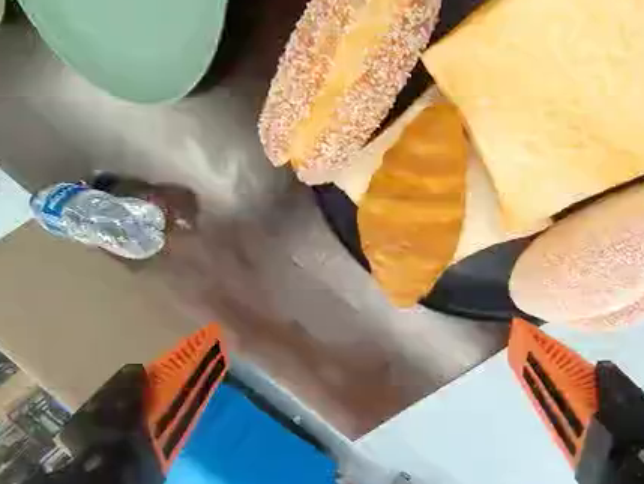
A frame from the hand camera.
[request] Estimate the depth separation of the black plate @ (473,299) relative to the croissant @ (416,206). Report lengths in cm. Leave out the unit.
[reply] 6.8
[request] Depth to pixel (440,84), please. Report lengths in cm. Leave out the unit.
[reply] 17.8
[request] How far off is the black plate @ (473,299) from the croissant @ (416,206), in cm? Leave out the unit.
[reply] 11.4
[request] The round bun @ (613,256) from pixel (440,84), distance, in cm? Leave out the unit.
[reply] 12.0
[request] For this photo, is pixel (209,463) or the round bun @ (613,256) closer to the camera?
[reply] round bun @ (613,256)
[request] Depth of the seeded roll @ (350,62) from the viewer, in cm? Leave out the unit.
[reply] 17.6
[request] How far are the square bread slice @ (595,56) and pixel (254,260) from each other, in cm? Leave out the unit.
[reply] 32.2
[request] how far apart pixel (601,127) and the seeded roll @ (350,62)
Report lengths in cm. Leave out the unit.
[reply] 12.2
